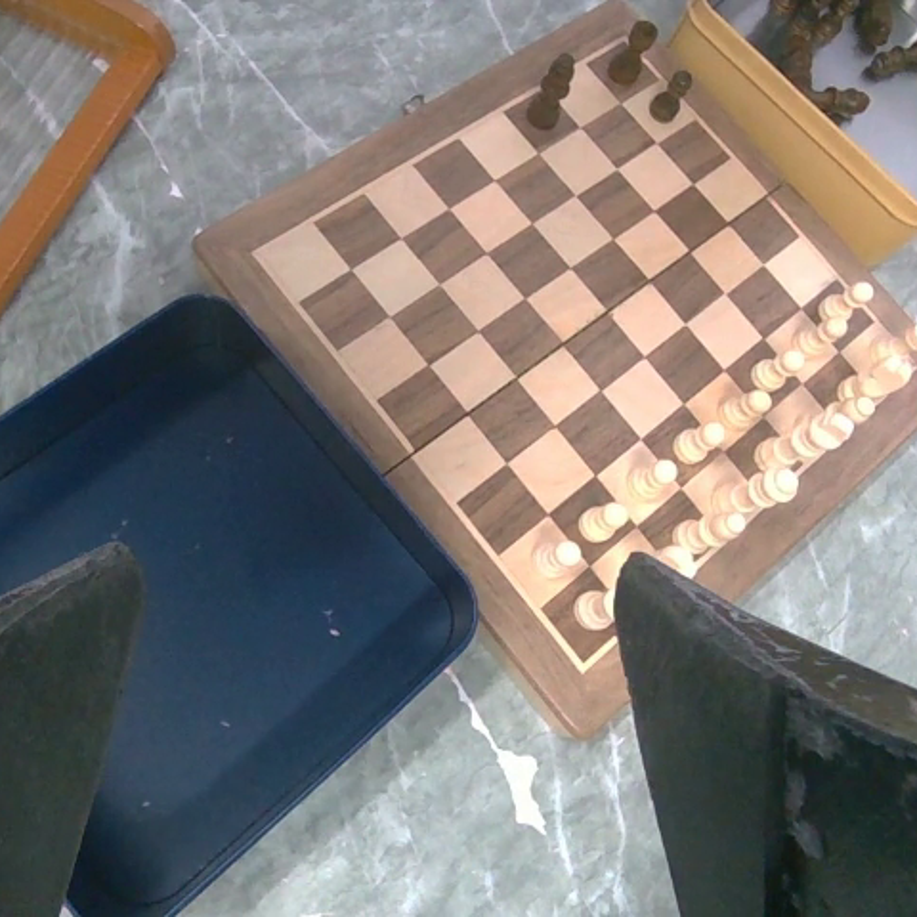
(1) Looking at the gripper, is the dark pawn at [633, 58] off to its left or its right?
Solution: Right for the dark pawn at [633, 58].
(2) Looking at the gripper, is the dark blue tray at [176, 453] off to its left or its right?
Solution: Left for the dark blue tray at [176, 453].
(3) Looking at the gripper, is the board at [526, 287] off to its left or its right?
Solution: Right for the board at [526, 287].
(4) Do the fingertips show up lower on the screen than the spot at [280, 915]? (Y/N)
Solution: N.
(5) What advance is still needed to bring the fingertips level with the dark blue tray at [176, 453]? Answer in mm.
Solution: Estimated 161 mm.
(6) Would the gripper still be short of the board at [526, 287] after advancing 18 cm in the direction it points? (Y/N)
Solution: Y
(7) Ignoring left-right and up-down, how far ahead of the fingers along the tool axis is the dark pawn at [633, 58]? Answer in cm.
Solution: Estimated 36.8 cm.
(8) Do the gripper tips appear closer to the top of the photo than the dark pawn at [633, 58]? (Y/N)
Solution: N.
